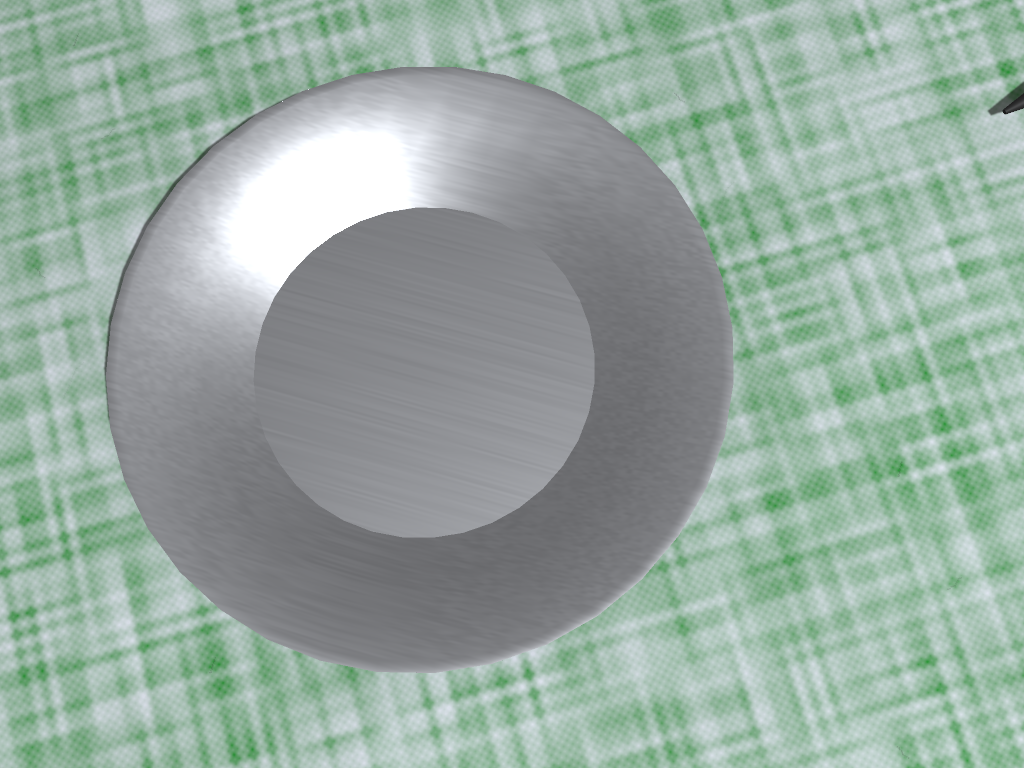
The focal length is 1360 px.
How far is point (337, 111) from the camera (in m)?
0.41
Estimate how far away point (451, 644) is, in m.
0.37
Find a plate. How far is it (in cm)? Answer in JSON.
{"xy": [420, 369], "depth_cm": 40.4}
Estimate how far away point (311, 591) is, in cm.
37.9
